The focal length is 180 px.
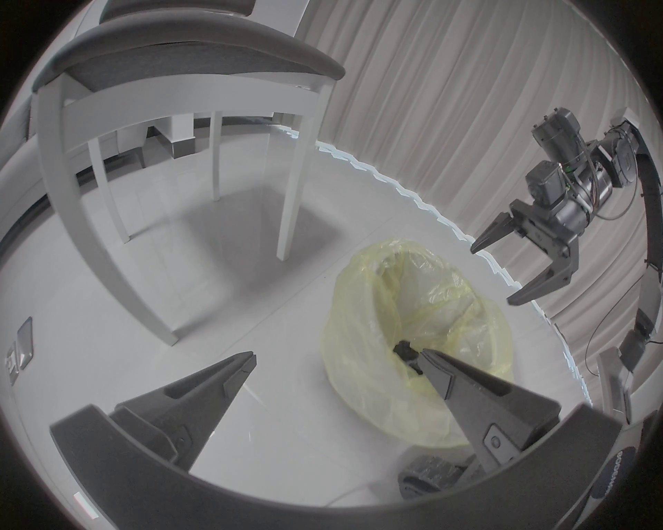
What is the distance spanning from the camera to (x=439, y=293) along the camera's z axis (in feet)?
0.90

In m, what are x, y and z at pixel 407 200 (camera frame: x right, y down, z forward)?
(0.550, -0.475, 1.199)

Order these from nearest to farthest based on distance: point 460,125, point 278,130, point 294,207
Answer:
1. point 294,207
2. point 460,125
3. point 278,130

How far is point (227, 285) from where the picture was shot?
38.2 cm

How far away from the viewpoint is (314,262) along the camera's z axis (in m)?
0.52

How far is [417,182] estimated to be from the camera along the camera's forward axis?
48.08 inches

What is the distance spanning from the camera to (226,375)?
6.5 cm

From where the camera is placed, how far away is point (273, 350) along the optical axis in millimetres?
328

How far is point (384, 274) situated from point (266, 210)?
1.710ft

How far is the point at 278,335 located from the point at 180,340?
0.20 meters

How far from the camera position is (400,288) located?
0.28 m

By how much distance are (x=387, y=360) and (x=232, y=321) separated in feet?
1.06

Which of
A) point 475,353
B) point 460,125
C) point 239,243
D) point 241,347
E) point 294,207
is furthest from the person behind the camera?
point 460,125

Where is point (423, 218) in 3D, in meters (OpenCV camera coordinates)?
(0.598, -0.312, 1.075)

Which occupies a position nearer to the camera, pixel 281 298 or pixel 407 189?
pixel 281 298

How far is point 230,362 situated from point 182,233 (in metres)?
0.54

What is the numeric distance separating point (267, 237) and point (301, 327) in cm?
29.2

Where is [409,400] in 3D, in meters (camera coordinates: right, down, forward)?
(0.068, 0.120, 0.128)

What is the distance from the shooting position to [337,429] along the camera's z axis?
261 millimetres

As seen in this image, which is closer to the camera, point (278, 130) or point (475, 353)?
point (475, 353)

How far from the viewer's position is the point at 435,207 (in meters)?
1.21

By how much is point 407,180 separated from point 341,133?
70.1 centimetres

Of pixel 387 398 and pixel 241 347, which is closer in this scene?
pixel 387 398
